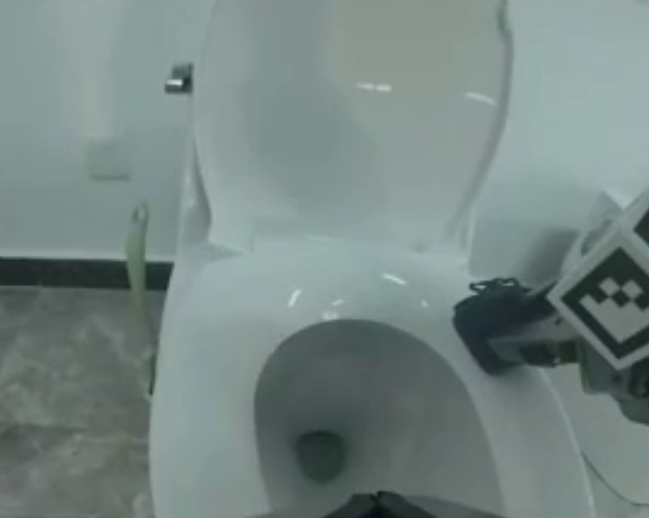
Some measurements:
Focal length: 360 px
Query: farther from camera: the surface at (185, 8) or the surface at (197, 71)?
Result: The more distant is the surface at (185, 8).
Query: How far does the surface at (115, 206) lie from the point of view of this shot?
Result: Maybe 781mm.
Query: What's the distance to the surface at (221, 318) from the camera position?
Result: Its depth is about 318mm.
